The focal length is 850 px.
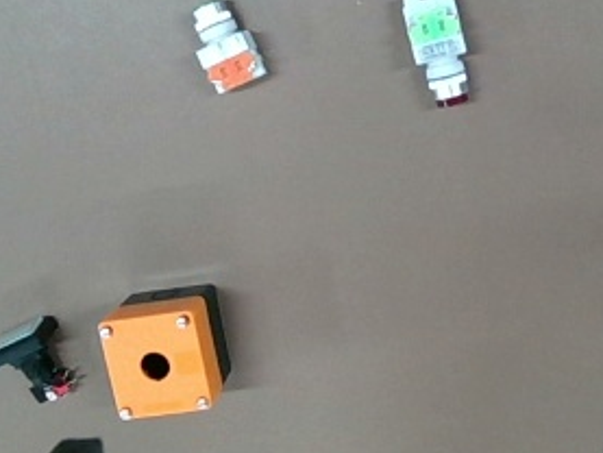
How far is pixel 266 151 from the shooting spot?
651 mm

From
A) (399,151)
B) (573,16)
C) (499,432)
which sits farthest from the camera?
(499,432)

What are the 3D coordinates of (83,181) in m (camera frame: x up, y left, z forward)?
(0.036, 0.167, 0.680)

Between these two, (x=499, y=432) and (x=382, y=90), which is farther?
(x=499, y=432)

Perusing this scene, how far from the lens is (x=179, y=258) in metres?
0.684

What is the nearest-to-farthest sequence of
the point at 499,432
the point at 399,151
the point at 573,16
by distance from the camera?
the point at 573,16 → the point at 399,151 → the point at 499,432

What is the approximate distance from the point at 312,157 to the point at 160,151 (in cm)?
11.8

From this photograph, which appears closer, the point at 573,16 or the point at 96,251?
the point at 573,16

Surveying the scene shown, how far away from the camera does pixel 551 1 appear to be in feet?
1.931

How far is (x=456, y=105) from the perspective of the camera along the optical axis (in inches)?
24.36

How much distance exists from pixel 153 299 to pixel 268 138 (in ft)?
0.518

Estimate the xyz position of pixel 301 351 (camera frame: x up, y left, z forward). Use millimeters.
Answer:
(-99, -2, 689)

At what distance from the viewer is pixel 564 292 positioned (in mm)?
642

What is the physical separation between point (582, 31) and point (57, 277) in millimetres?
451

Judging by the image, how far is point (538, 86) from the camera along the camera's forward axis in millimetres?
605

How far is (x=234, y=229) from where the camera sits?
67.1cm

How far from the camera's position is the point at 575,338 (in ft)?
2.133

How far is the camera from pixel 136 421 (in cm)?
72.7

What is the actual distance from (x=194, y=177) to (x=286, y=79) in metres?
0.105

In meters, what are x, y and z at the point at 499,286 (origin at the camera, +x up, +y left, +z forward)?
(-0.047, -0.155, 0.649)

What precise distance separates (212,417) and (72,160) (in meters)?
0.235

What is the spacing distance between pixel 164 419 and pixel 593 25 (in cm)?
46.4
